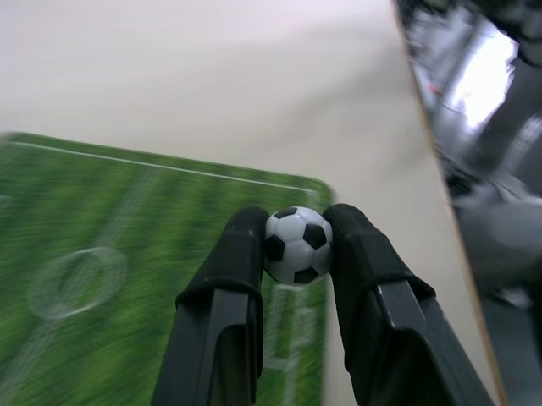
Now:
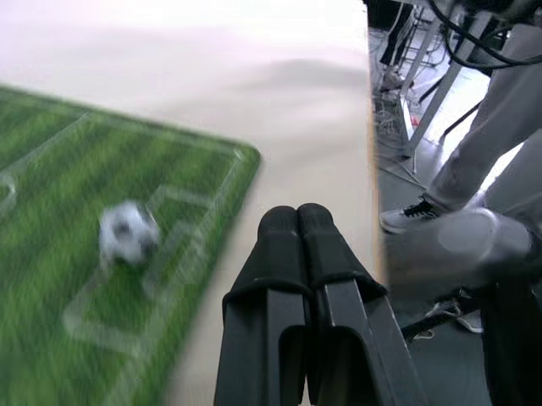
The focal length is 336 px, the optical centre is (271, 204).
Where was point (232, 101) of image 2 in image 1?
[285, 128]
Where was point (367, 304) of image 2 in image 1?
on the gripper
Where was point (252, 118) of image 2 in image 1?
[310, 145]
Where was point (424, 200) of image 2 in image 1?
[453, 173]
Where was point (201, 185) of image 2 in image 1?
hidden
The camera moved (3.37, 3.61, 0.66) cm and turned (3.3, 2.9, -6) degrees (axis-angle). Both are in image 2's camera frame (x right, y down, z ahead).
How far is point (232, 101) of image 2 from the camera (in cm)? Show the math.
Same point in image 1: (285, 128)
Lens distortion: small
With the camera's turn undone = (285, 128) rotated by (-3.3, -2.9, 6) degrees = (275, 149)
Shift in y = 149 - 101 = 48 px
Pixels from centre = 149 - 204 = -55 px
Depth = (focal length * move down - pixels from centre * move ahead) / shift = (336 * 3.61 - (-55) * 0.66) / 48 = (1212.96 - (-36.3)) / 48 = 1249.26 / 48 = 26.0 cm
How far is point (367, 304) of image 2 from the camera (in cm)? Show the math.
Same point in image 1: it moves with the camera, so can't triangulate
Estimated depth ~ 6.6 cm
